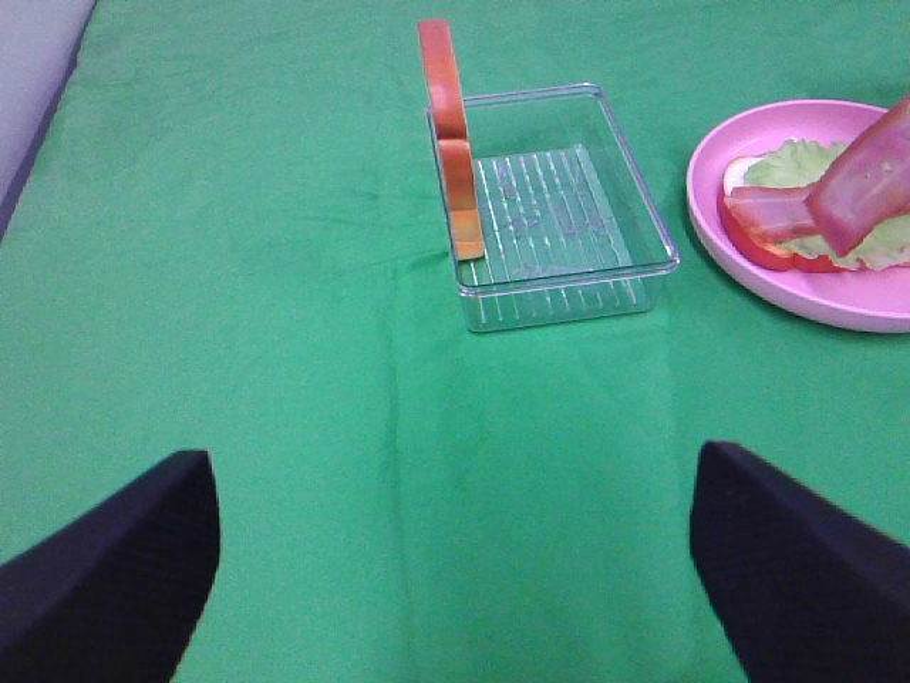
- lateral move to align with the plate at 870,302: 26.4 cm to the right.
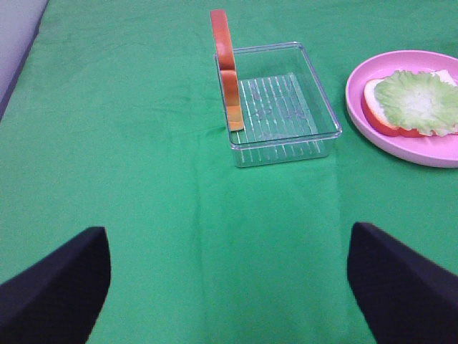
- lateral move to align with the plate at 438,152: 26.4 cm to the right.
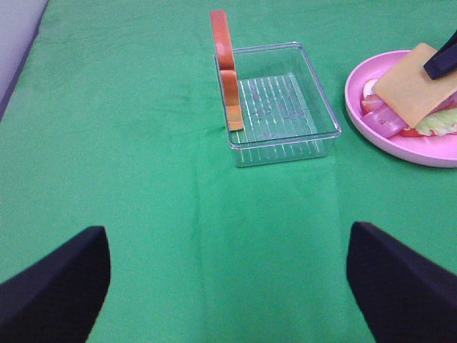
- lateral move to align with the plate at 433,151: 26.0 cm to the right.
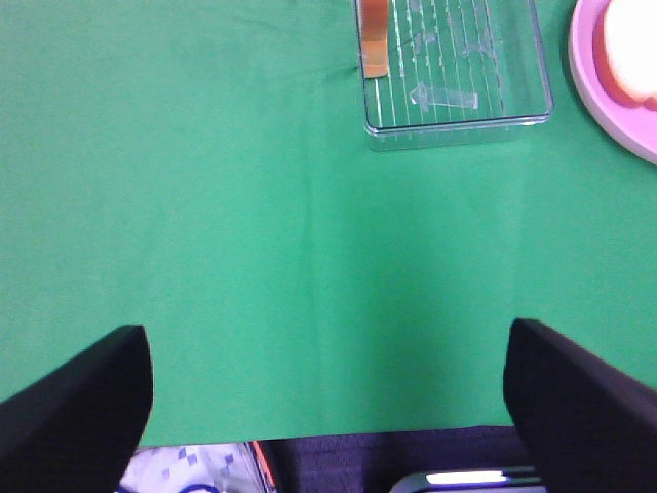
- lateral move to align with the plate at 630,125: 23.8 cm to the right.
